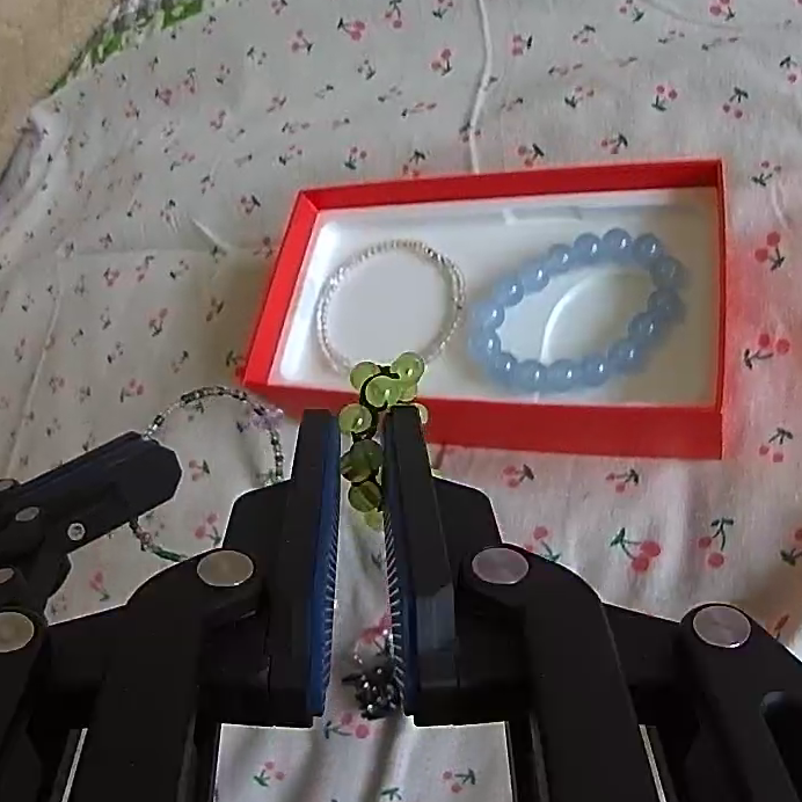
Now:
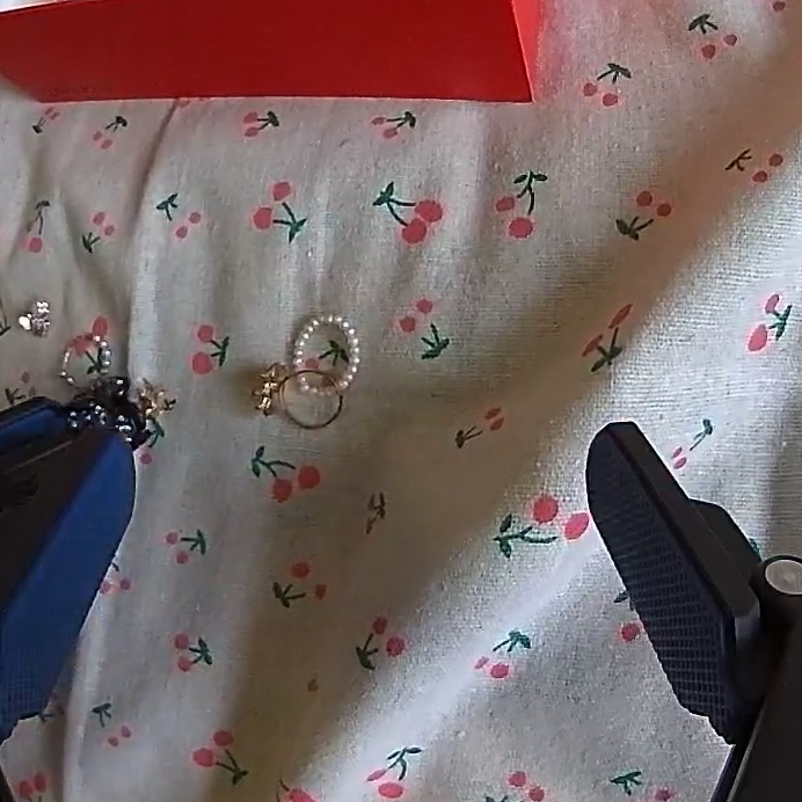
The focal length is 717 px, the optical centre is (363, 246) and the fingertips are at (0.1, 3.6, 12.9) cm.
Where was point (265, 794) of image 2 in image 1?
out of view
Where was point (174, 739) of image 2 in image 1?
out of view
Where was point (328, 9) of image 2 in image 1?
[589, 421]
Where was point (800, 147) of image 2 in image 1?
out of view
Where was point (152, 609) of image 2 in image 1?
out of view
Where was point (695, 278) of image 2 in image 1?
out of view
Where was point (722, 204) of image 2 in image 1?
out of view
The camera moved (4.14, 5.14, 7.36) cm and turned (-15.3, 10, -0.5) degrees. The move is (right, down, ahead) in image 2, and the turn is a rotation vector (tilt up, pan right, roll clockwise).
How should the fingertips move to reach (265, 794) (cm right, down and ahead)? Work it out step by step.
Match in image 1: out of view, so can't triangulate
Depth by eye ≈ 13.6 cm
Right of the camera ≈ -2.4 cm
Down from the camera ≈ 13.4 cm
Offset = (right, down, depth) − fingertips = (-2.4, 13.4, 13.6) − (0.1, 3.6, 12.9) = (-2.5, 9.8, 0.7) cm
Would closing now pinch that exact spot? no
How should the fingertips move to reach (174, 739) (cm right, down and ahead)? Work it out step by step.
Match in image 1: out of view, so can't triangulate
Depth by eye ≈ 15.6 cm
Right of the camera ≈ -5.1 cm
Down from the camera ≈ 13.4 cm
Offset = (right, down, depth) − fingertips = (-5.1, 13.4, 15.6) − (0.1, 3.6, 12.9) = (-5.2, 9.8, 2.7) cm
Would closing now pinch that exact spot? no
